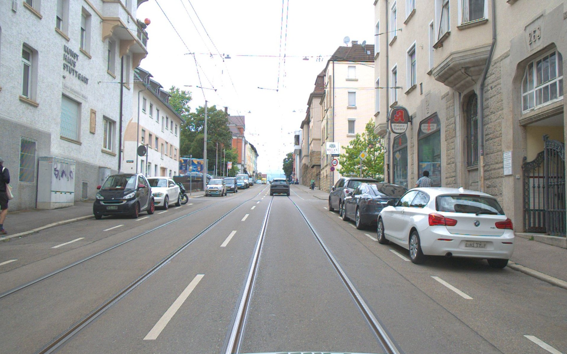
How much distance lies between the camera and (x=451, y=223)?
27.7ft

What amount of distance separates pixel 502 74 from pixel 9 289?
12.6 metres

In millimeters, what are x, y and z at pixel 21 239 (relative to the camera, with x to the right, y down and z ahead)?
(-6497, 1479, 11979)

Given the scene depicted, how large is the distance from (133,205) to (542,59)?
43.1ft

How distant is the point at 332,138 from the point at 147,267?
1970 inches

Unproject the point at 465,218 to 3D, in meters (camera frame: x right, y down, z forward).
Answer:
(3.23, 0.70, 8.49)

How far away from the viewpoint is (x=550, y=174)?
40.8 ft

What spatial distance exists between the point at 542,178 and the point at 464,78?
4.14 meters

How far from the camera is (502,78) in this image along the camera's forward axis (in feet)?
43.5

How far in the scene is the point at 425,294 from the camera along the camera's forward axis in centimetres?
660

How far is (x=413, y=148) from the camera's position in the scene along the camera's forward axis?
21.8 meters

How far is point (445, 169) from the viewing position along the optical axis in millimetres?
17664

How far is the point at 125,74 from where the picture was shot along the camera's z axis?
28304mm

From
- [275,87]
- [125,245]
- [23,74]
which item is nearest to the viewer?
[125,245]

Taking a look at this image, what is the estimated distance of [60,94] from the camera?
19.4 metres

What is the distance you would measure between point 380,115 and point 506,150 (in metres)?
14.5

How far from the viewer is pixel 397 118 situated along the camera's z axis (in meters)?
21.8

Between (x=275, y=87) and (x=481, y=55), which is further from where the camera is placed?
(x=275, y=87)

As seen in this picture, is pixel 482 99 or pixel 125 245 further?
pixel 482 99

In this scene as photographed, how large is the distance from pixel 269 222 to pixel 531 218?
7800mm

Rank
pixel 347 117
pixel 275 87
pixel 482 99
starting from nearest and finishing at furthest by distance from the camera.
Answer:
1. pixel 482 99
2. pixel 275 87
3. pixel 347 117

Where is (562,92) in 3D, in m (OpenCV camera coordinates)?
(6.33, -1.83, 10.84)

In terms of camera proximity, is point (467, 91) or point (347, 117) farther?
point (347, 117)
